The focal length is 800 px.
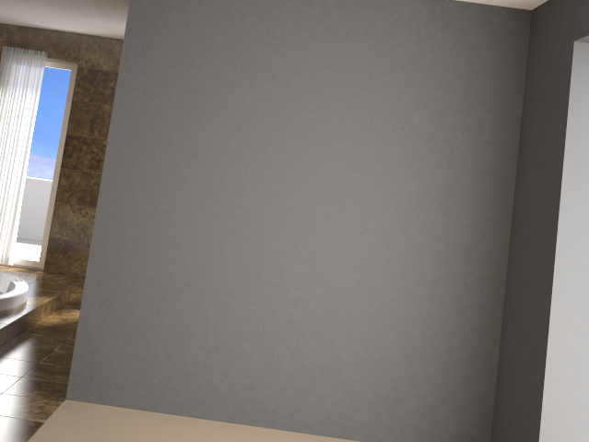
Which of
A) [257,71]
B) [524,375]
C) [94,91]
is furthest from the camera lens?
[94,91]

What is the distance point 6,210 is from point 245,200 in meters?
4.64

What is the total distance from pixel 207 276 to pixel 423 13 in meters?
1.94

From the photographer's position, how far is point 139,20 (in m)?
4.48

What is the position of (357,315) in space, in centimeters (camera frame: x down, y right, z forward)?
(51, 35, 462)

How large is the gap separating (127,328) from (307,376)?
103 centimetres

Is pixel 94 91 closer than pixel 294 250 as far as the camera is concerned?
No

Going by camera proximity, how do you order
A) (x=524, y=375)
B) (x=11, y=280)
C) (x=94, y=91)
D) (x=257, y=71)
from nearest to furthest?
(x=524, y=375) < (x=257, y=71) < (x=11, y=280) < (x=94, y=91)

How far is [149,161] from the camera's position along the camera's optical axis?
4543mm

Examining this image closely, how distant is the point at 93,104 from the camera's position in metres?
8.29

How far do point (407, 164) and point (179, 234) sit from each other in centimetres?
135

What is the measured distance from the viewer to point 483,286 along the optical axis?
4627 mm

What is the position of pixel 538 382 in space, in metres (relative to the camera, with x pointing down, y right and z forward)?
(0.73, 1.14, 3.98)

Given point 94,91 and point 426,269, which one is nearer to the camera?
point 426,269

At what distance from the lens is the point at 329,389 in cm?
465

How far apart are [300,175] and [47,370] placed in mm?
1992

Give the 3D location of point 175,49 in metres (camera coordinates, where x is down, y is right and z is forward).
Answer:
(-0.98, -0.69, 4.50)

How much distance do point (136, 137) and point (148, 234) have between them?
55 cm

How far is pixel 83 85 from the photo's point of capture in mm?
8277

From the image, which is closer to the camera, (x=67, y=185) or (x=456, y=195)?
(x=456, y=195)

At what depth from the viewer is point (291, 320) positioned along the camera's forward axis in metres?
4.62

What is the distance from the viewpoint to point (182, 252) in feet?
15.0

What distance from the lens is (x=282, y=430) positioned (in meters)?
4.66
